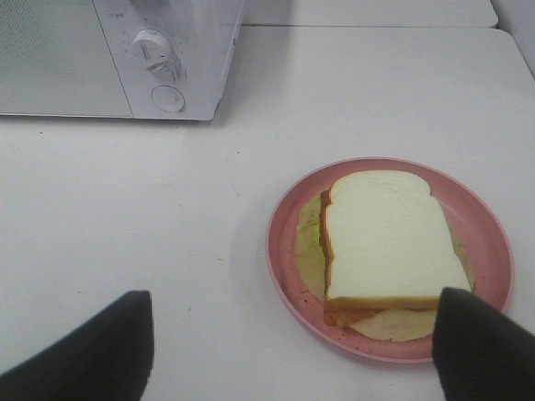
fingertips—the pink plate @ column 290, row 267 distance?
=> 291 mm
